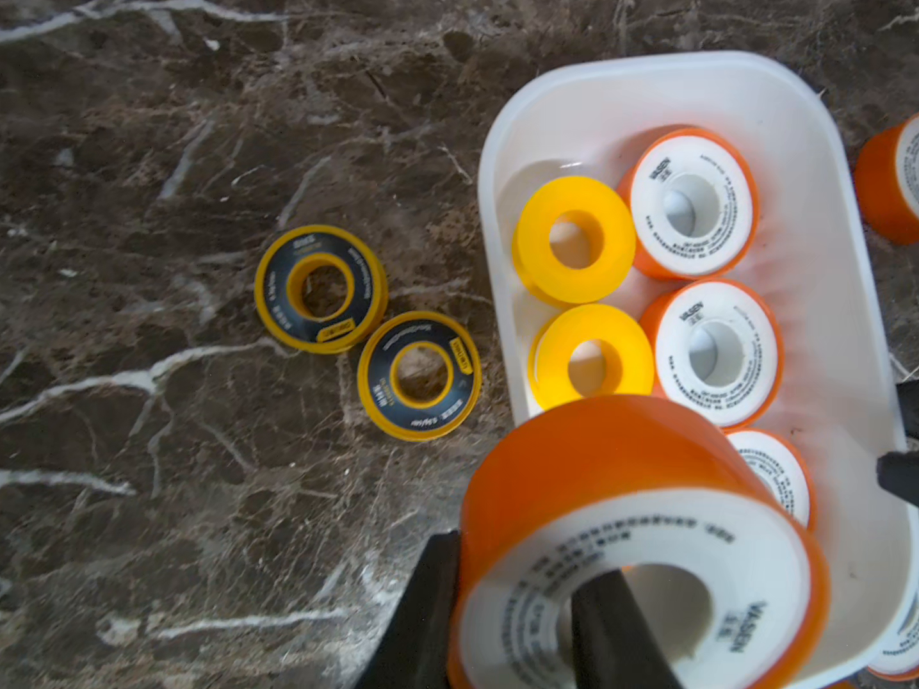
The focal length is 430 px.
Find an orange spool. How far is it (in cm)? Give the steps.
Pixel: (609, 459)
Edge pixels: (460, 544), (818, 544)
Apparent size = 818 - 460 = 358 px
Physical size ~ 6.8 cm
Distance = focal length * physical size / apparent size = 430 * 6.8 / 358 = 8.2 cm
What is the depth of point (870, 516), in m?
0.20
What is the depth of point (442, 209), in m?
0.23
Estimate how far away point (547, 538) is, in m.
0.07
